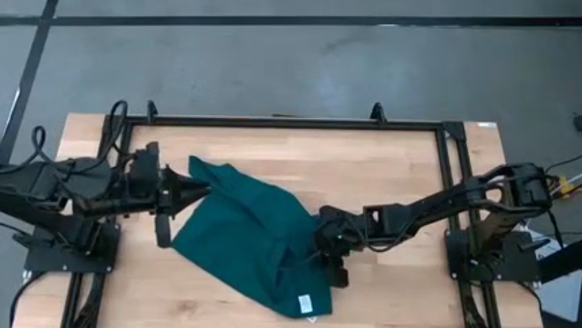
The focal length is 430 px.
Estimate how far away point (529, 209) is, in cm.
67.3
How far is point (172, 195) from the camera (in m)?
0.680
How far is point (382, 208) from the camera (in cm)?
86.7
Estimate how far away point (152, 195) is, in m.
0.672
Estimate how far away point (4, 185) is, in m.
0.668
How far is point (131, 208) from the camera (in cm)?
67.9
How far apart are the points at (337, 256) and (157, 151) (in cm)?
46.8
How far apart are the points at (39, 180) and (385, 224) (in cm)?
61.2
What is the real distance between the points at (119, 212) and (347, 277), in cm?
51.3
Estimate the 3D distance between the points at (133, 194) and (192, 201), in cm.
10.1
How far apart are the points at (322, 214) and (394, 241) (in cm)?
20.8
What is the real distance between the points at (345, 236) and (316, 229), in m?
0.087
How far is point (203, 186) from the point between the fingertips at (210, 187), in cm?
1.2
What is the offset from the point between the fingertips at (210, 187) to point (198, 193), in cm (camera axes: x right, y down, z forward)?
-1.7, 0.9, -2.1
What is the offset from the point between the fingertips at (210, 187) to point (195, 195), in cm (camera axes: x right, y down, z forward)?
-2.1, 1.4, -2.4
